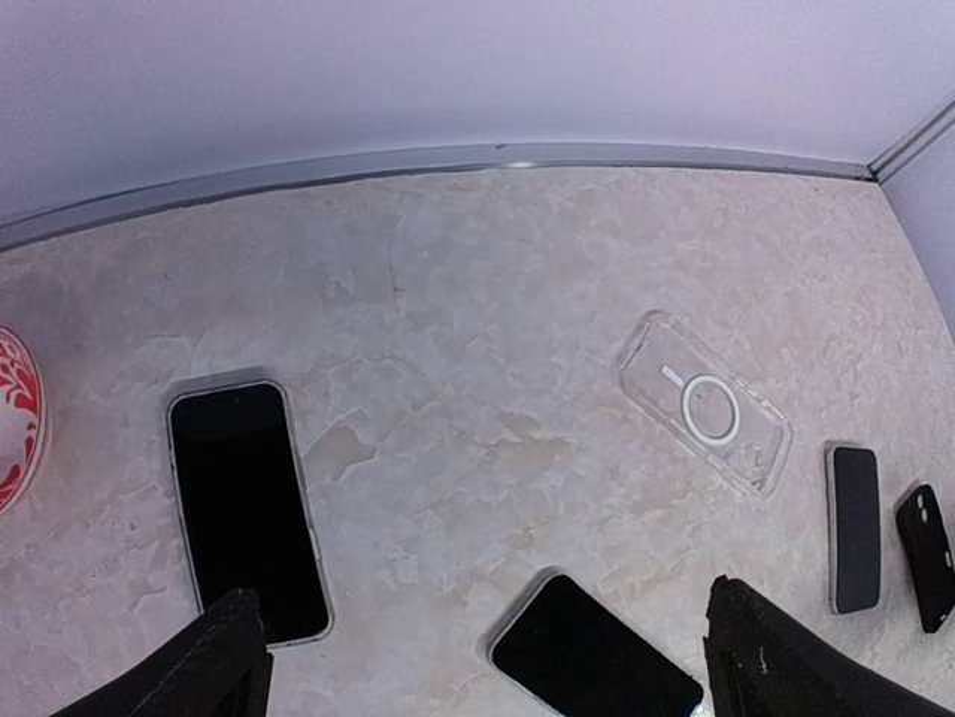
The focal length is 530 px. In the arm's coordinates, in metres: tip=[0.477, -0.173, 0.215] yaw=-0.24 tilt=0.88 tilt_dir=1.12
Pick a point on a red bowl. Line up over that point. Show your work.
Red bowl: at (21, 387)
Where the gripper would land: (397, 586)
Gap right in the image ~ -0.245 m
Gap up in the image ~ 0.091 m
Image right, in the arm's axes = (cos(yaw), sin(yaw)) = (cos(-0.24), sin(-0.24)) = (0.971, -0.238)
Image up, in the arm's axes = (-sin(yaw), cos(yaw)) = (0.238, 0.971)
Move = gap right * image right + gap up * image up = -0.245 * (0.971, -0.238) + 0.091 * (0.238, 0.971) = (-0.216, 0.147) m
Target = tip + move = (0.477, -0.173) + (-0.216, 0.147) = (0.261, -0.026) m
Distance to move = sqrt((-0.216)**2 + 0.147**2) = 0.261 m
Lined up before moving (within 0.02 m)? 0.261 >= 0.02, so no
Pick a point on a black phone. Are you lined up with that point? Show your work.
Black phone: at (854, 523)
Where the gripper would land: (397, 586)
Gap right in the image ~ 0.379 m
Gap up in the image ~ 0.013 m
Image right, in the arm's axes = (cos(yaw), sin(yaw)) = (cos(-0.24), sin(-0.24)) = (0.971, -0.238)
Image up, in the arm's axes = (-sin(yaw), cos(yaw)) = (0.238, 0.971)
Move = gap right * image right + gap up * image up = 0.379 * (0.971, -0.238) + 0.013 * (0.238, 0.971) = (0.371, -0.078) m
Target = tip + move = (0.477, -0.173) + (0.371, -0.078) = (0.848, -0.251) m
Distance to move = sqrt(0.371**2 + (-0.078)**2) = 0.379 m
Lined up (within 0.02 m)? 0.379 >= 0.02, so no
